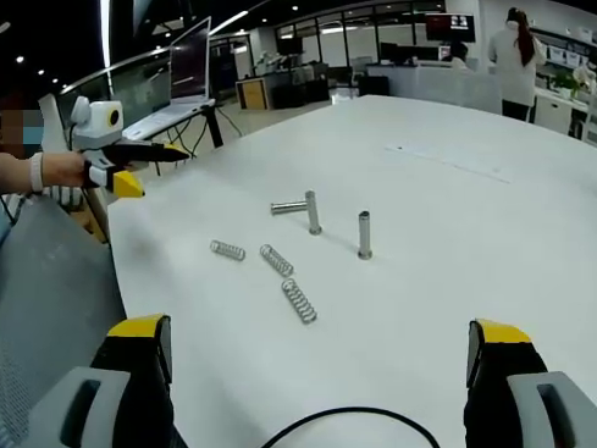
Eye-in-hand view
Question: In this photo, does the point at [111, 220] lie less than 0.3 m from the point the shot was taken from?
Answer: No.

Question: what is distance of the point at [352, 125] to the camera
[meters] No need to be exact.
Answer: Estimated at 0.72 m.

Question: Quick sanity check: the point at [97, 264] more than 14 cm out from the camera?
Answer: Yes.

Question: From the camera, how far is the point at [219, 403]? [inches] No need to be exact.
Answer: 7 in, roughly.

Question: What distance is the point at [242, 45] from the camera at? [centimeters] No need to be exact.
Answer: Looks like 497 cm.

